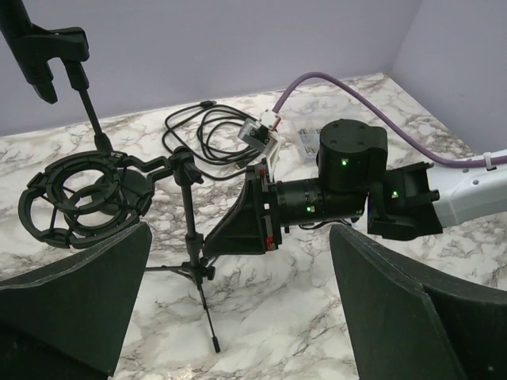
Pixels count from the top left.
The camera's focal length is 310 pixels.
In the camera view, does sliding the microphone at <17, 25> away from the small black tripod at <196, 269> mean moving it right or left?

left

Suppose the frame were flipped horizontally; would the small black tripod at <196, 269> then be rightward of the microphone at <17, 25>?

no

